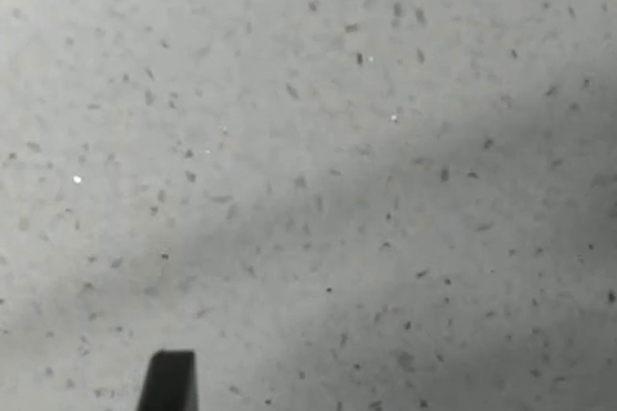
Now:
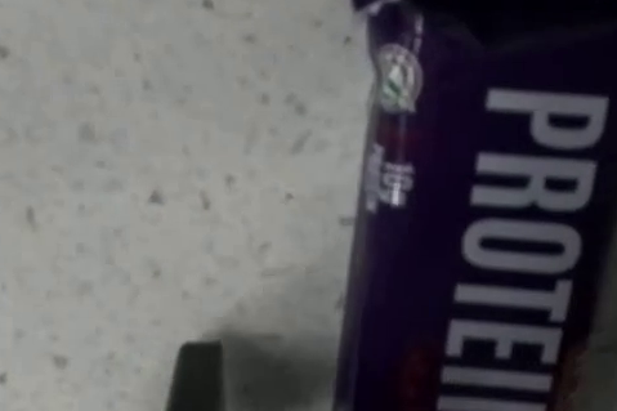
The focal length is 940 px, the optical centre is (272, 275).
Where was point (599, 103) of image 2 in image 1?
out of view
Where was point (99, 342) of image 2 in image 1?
out of view
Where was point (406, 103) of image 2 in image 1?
out of view
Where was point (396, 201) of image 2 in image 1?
out of view
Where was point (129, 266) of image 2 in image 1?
out of view
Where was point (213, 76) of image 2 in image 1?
out of view
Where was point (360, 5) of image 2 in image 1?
out of view
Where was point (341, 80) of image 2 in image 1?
out of view
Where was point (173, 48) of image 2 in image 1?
out of view
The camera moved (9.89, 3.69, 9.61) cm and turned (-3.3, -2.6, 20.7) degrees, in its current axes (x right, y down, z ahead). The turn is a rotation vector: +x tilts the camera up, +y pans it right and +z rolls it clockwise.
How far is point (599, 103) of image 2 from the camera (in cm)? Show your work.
Same point in image 1: out of view, so can't triangulate
Estimated depth ≈ 13.0 cm
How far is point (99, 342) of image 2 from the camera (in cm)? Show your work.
Same point in image 1: out of view, so can't triangulate
Estimated depth ≈ 16.6 cm
